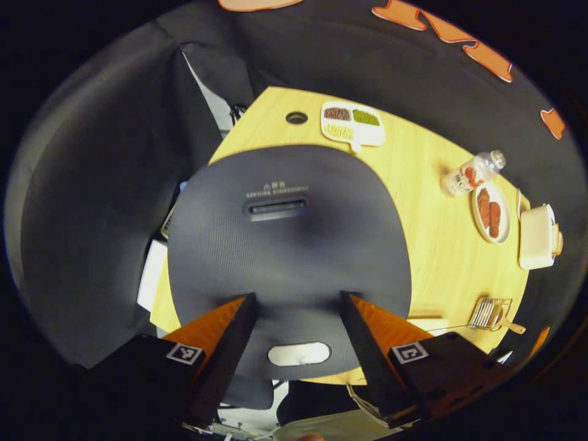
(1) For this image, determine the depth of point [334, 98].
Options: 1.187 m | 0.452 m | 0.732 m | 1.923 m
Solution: 0.452 m
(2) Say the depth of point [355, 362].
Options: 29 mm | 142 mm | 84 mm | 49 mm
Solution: 142 mm
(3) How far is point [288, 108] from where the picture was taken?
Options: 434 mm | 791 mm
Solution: 434 mm
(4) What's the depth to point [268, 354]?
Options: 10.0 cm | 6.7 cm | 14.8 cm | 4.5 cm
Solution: 14.8 cm
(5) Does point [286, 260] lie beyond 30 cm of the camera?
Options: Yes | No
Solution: No
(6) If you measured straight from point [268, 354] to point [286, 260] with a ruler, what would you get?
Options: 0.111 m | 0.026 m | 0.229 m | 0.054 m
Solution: 0.111 m
